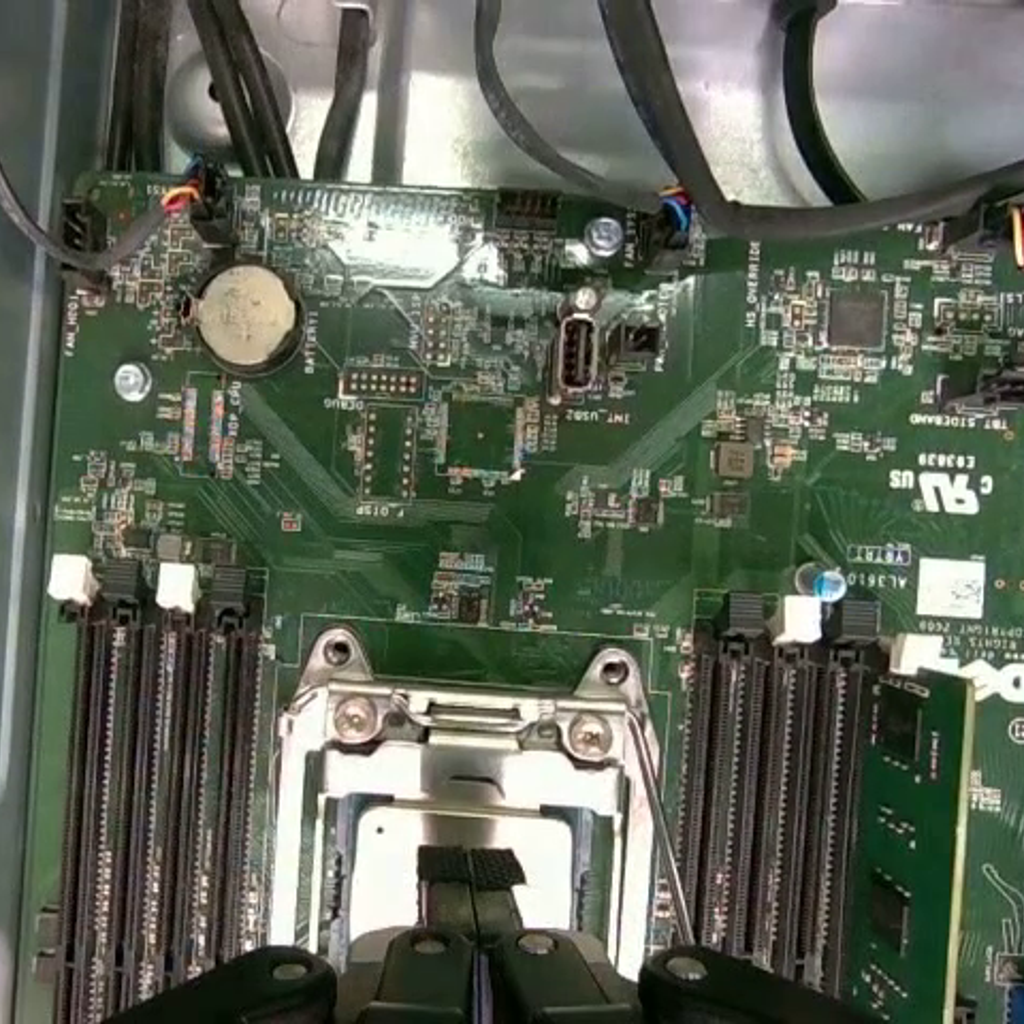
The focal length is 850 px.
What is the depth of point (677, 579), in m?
0.170
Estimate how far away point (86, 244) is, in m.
0.167
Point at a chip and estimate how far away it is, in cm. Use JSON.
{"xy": [856, 310], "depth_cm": 16.9}
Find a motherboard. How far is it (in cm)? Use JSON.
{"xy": [504, 496], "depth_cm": 17.2}
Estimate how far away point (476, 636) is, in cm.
17.2
